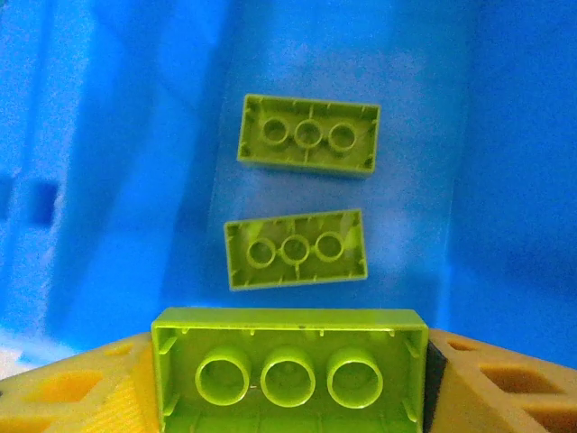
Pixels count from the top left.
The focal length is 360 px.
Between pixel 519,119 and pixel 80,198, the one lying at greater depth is pixel 519,119.
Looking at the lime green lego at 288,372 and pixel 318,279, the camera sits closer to the lime green lego at 288,372.
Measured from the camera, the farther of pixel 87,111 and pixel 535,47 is pixel 535,47.
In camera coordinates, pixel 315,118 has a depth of one hundred seventy-two millimetres.
